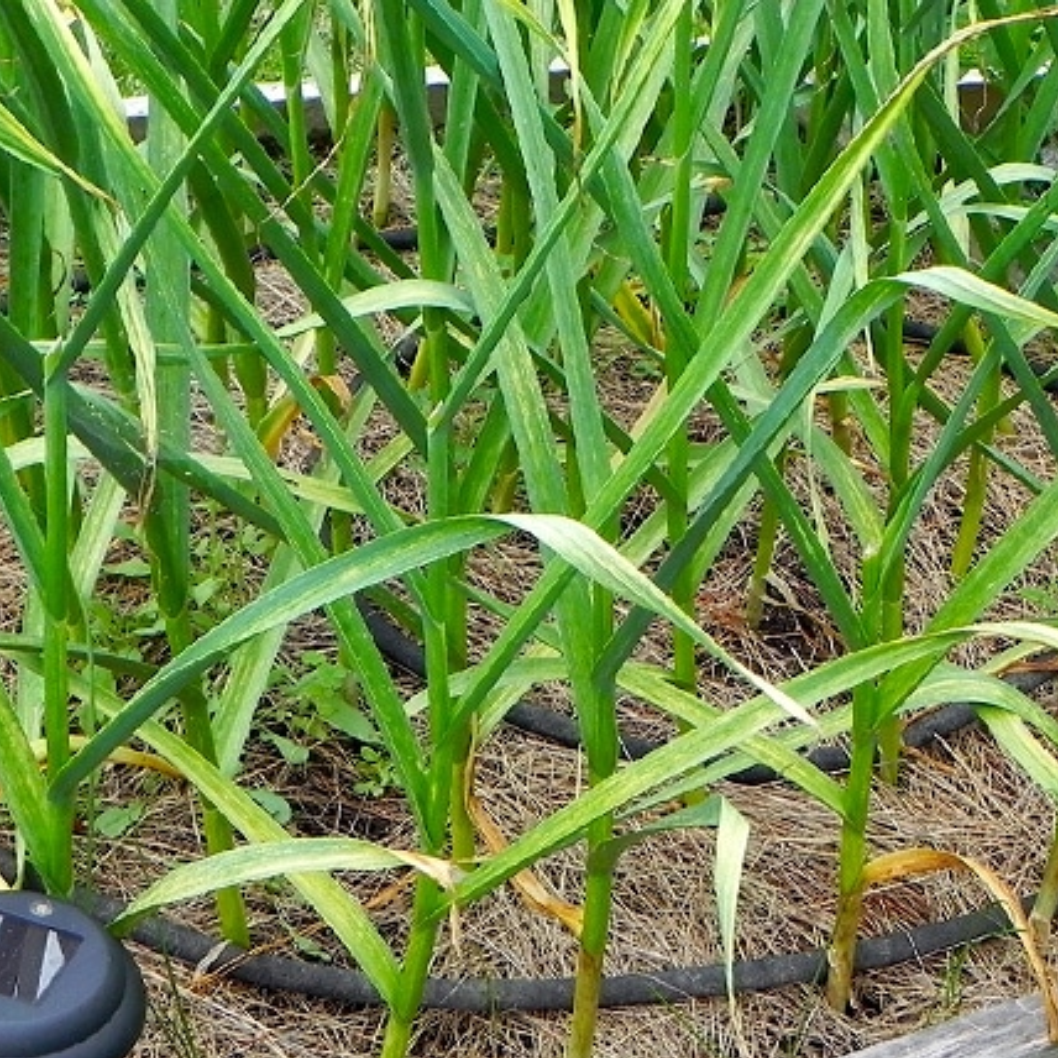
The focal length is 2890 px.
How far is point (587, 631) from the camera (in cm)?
150.1
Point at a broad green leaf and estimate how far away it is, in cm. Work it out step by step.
Pixel: (275, 868)
Endpoints: (112, 923), (446, 861)
Span in pixels = √((446 - 112)² + (923 - 861)²) = 340 px
True span ≈ 17.4 cm
Distance from the camera = focal length · true span / span in pixels = 2890 · 17.4 / 340 = 147.9 cm
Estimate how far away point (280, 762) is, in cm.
190.6
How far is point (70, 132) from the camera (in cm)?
149.5
